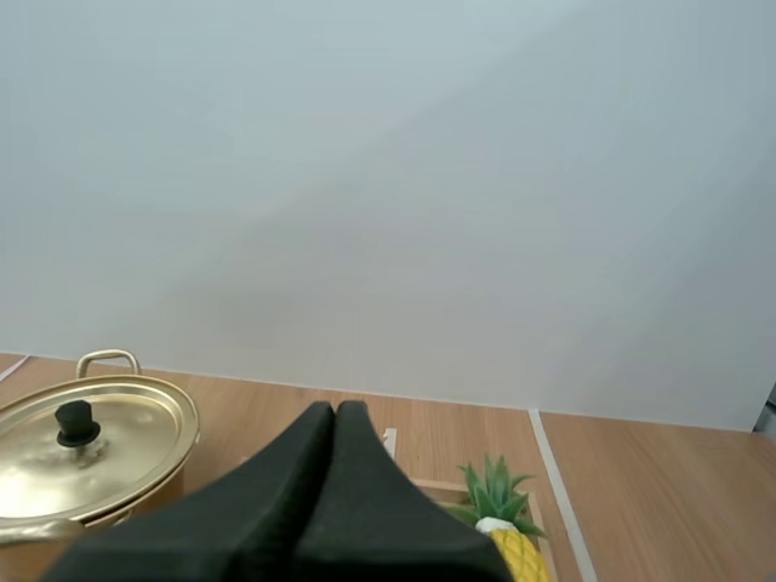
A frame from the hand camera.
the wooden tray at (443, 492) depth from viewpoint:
401 mm
